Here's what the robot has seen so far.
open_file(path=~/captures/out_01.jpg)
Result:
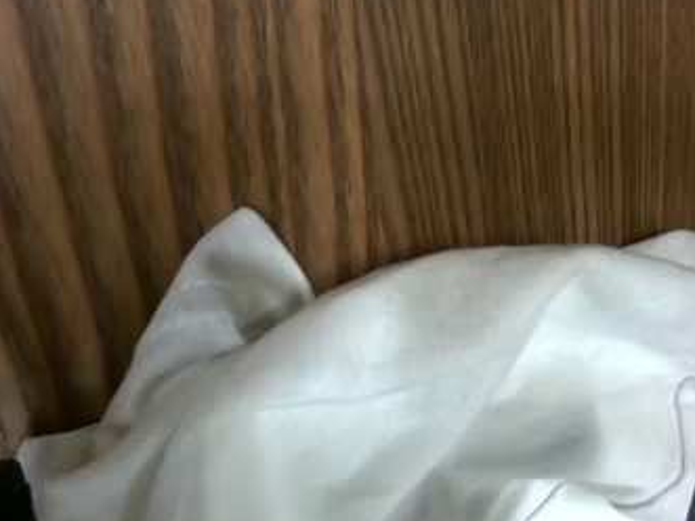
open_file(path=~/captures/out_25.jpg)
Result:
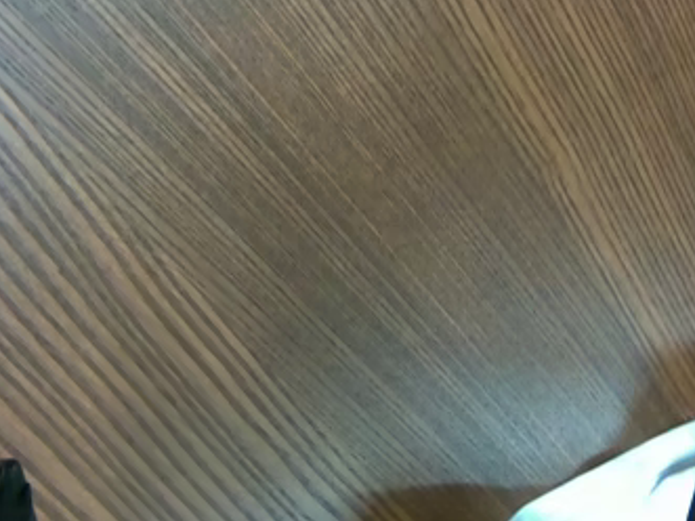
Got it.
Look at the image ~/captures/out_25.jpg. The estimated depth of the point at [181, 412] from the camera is 25 cm.
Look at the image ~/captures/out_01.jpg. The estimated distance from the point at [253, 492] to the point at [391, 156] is 6 cm.
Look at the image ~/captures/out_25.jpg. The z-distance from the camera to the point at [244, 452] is 26 cm.
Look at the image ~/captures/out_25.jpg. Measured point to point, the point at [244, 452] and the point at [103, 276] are 9 cm apart.
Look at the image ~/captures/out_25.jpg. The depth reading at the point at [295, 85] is 21 cm.
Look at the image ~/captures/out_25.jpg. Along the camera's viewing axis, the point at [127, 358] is 24 cm out.
